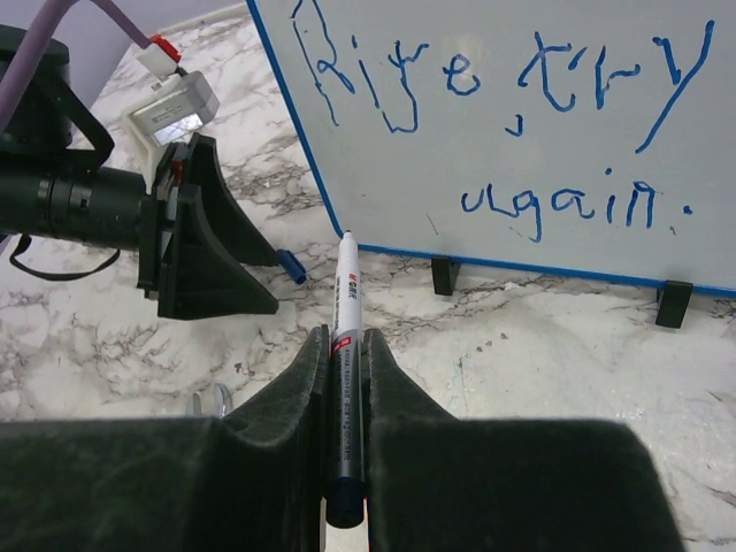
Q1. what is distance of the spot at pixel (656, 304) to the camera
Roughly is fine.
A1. 28 cm

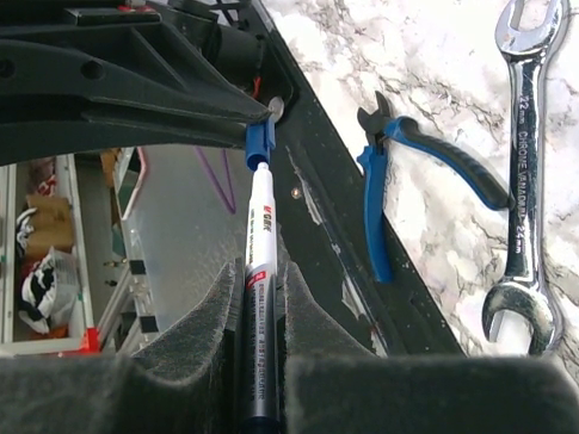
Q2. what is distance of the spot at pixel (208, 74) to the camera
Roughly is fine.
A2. 23 cm

